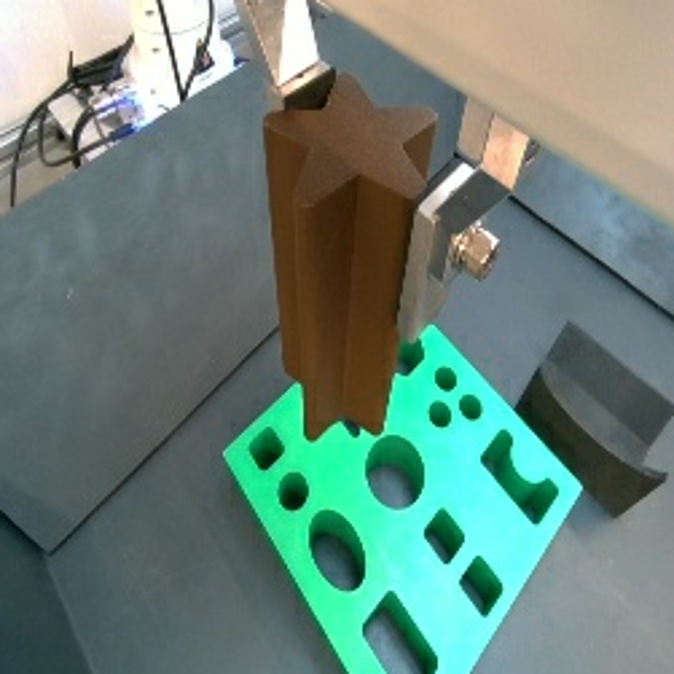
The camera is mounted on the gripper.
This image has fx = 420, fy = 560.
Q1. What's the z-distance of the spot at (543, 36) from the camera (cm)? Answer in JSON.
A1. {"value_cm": 5.9}

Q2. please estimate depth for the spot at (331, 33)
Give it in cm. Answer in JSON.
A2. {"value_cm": 48.7}

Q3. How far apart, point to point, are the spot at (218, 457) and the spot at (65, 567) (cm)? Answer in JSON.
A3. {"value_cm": 15.1}

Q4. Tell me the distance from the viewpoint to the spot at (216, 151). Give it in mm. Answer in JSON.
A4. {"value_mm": 433}

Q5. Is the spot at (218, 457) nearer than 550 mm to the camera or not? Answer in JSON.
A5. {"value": true}

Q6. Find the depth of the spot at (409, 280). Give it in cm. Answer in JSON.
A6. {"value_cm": 11.9}

